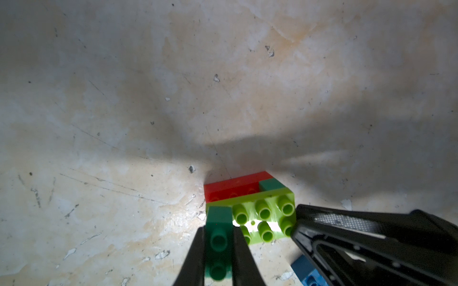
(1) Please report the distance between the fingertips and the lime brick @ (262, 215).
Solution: ~3.3 cm.
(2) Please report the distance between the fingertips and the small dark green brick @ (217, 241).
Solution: ~1.7 cm.
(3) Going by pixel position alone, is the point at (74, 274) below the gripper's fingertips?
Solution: Yes.
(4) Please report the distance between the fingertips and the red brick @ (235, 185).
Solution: ~4.7 cm.
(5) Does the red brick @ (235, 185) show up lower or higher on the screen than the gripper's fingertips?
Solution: Higher.
